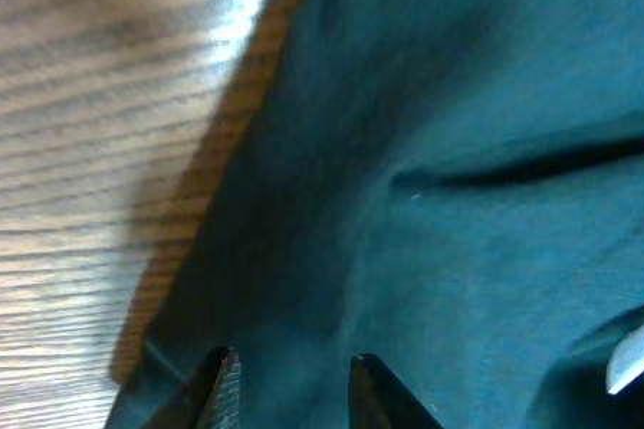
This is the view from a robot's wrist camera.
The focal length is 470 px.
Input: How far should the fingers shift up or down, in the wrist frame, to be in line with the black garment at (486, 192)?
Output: up 0.8 cm
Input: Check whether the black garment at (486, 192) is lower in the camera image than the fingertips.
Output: no
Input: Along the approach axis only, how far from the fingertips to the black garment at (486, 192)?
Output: 7.0 cm
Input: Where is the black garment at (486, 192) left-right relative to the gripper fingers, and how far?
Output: right 6.3 cm
